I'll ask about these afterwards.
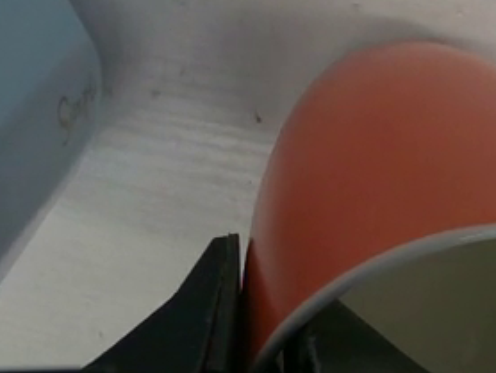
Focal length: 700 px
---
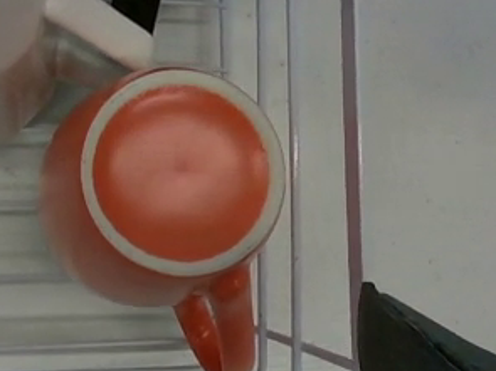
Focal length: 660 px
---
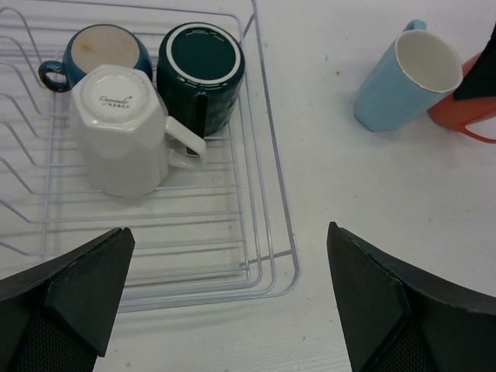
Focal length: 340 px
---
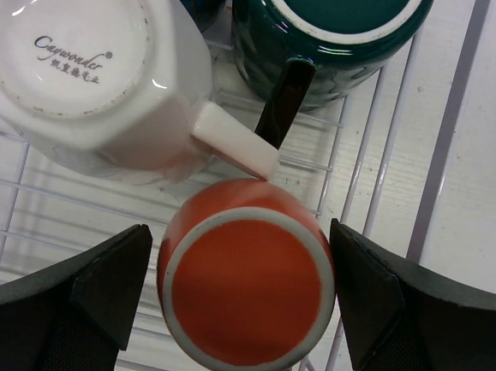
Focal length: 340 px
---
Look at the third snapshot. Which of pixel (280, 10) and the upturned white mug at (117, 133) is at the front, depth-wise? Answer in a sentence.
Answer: For pixel (280, 10) versus the upturned white mug at (117, 133), closer to the camera is the upturned white mug at (117, 133).
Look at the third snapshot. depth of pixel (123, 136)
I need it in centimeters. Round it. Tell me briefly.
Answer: The camera depth at pixel (123, 136) is 24 centimeters.
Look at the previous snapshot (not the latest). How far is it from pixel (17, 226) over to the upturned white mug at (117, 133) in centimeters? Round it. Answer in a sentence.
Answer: Going straight from pixel (17, 226) to the upturned white mug at (117, 133) covers 18 centimeters.
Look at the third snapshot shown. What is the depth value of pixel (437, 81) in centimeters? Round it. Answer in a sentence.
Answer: The distance between the camera and pixel (437, 81) comes out to 39 centimeters.
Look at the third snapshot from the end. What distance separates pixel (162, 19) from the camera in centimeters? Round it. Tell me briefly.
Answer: The depth of pixel (162, 19) is 31 centimeters.
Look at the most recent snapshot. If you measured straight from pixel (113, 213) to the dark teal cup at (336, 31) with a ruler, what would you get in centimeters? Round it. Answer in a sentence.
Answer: The distance separating pixel (113, 213) and the dark teal cup at (336, 31) is roughly 18 centimeters.
